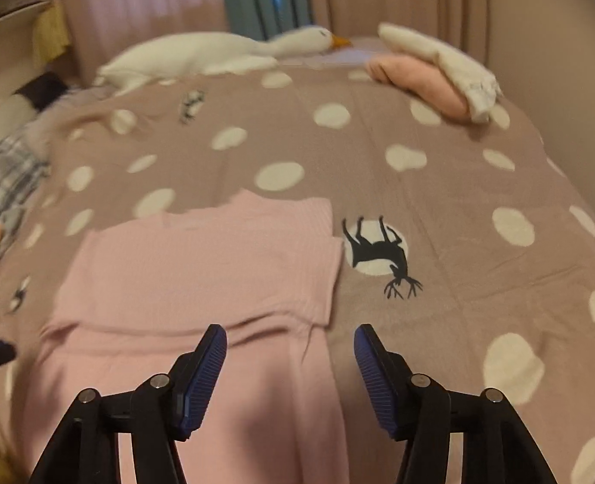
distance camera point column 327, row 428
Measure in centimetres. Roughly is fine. Around 15 cm.
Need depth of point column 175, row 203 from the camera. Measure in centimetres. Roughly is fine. I'd estimate 37 cm.
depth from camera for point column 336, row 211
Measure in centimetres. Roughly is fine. It's roughly 31 cm from the lens.
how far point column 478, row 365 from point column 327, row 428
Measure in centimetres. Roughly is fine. Just about 13 cm.
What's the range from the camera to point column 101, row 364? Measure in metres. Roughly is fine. Somewhere near 0.19 m.
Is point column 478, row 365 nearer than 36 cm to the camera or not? Yes.
